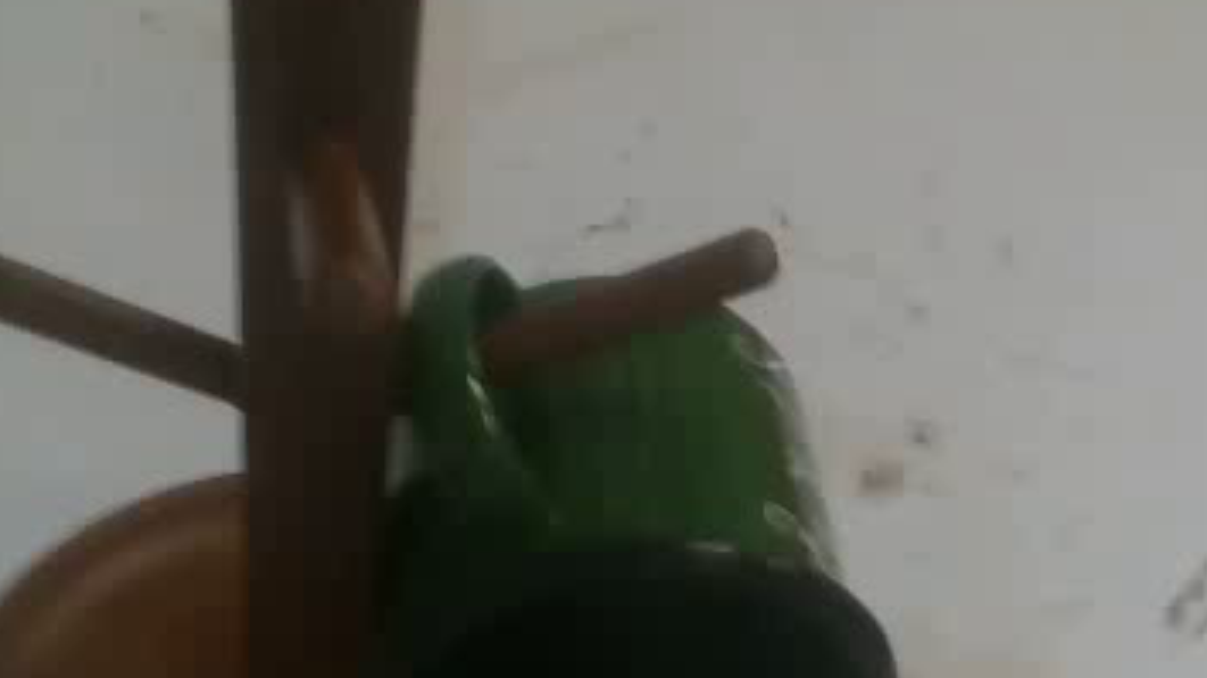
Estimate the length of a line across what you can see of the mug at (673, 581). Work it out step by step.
Physical span: about 7.4 cm
Edge pixels: (390, 558), (852, 597)
Span in the image = sqrt((852 - 390)^2 + (597 - 558)^2) = 464 px
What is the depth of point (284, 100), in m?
0.26
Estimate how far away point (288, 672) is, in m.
0.36
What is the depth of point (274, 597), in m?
0.34
